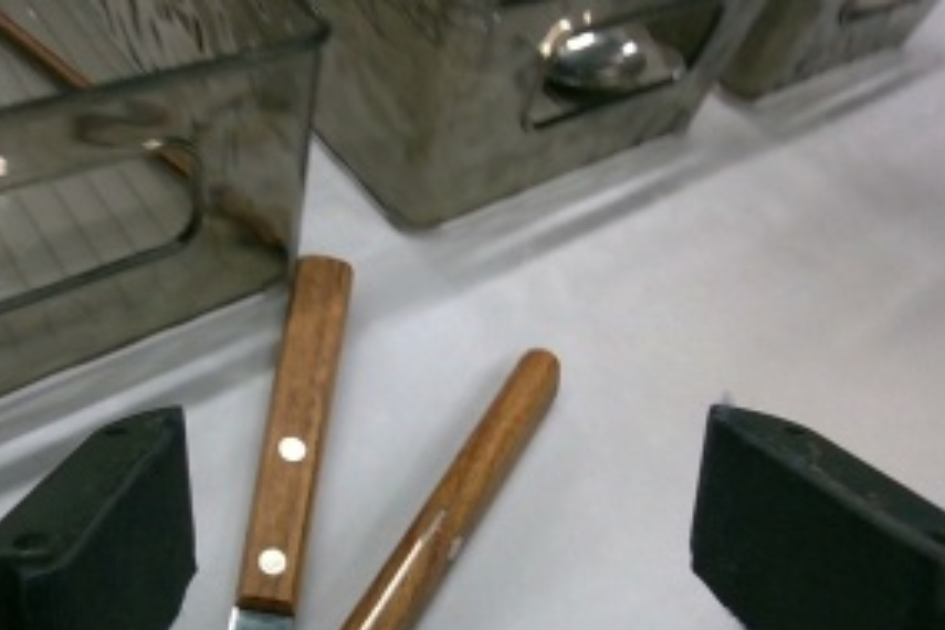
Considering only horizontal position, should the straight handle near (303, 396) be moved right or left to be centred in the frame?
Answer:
right
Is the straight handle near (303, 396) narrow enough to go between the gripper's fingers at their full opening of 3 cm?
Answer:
yes
